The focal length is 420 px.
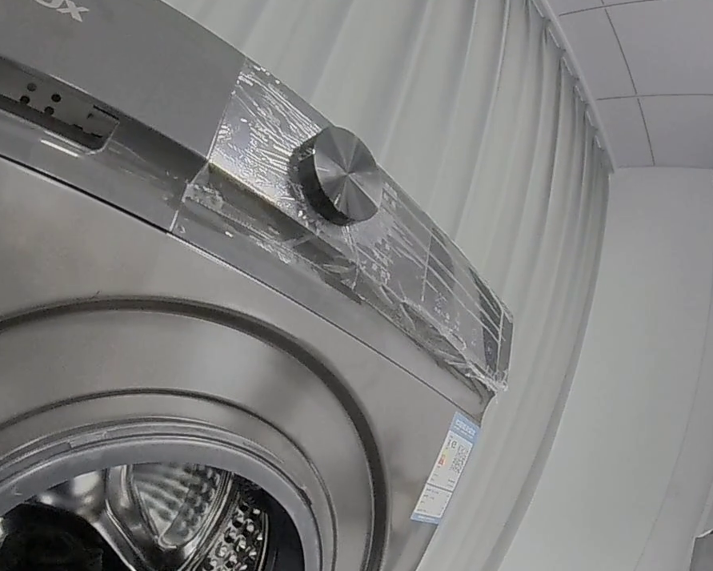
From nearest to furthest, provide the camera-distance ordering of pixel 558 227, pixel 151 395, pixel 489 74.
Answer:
pixel 151 395 < pixel 489 74 < pixel 558 227

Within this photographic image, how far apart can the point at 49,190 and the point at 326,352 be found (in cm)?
18.8

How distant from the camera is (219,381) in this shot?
8.96 inches

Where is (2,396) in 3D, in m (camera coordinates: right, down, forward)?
(-0.163, 0.044, 0.142)

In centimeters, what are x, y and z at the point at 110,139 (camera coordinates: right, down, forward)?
(-10.8, -7.6, 17.5)

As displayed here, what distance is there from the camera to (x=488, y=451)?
5.753ft

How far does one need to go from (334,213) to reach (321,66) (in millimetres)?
929

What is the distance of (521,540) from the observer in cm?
210.5

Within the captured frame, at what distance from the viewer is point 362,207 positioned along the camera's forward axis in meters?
0.269

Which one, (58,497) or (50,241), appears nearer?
(50,241)

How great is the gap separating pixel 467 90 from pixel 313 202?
59.18 inches

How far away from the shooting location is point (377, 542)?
0.341 meters

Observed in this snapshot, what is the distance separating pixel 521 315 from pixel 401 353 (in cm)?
167.4

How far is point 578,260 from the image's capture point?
243.2 centimetres

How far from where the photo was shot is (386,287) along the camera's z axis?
30.1 cm

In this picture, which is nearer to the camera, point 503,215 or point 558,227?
point 503,215

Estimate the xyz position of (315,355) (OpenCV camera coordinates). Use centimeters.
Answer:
(-2.5, 4.5, 27.0)

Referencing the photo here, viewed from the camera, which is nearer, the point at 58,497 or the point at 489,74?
the point at 58,497

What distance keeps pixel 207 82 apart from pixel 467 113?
1.480 metres

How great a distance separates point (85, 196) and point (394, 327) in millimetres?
224

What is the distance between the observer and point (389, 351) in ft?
1.042

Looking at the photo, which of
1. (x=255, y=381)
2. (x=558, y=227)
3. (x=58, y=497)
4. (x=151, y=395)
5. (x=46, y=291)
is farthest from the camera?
(x=558, y=227)

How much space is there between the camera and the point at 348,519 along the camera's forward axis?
12.51 inches
